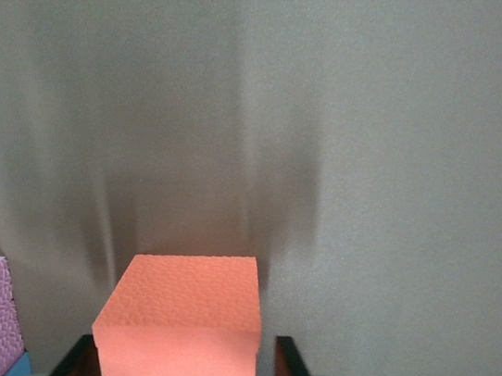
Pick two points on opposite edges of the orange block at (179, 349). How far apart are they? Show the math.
Real size ≈ 5.5 cm
Edge pixels: (98, 349), (257, 349)
Size in the image = 257 - 98 = 159 px
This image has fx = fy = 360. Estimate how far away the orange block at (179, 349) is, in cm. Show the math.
Distance from the camera = focal length * real size / size in the image = 360 * 5.5 / 159 = 12.5 cm
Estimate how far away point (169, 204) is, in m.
0.171
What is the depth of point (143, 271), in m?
0.160
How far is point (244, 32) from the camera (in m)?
0.145
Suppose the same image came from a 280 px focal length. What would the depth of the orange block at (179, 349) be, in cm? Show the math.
Distance from the camera = focal length * real size / size in the image = 280 * 5.5 / 159 = 9.7 cm
